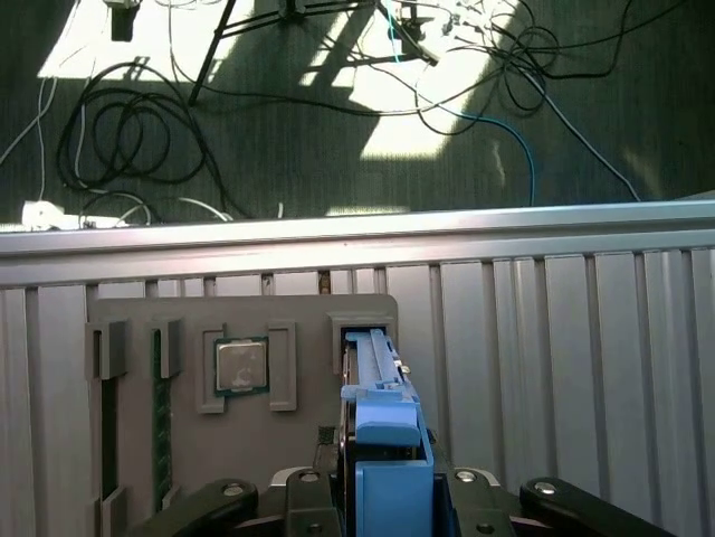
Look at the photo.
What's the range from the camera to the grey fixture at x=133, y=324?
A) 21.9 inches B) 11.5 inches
B

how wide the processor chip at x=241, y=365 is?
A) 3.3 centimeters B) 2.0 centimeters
A

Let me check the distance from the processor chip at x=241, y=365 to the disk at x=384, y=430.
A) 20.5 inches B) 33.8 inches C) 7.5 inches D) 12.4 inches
C

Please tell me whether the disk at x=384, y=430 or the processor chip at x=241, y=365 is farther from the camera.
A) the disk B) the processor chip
B

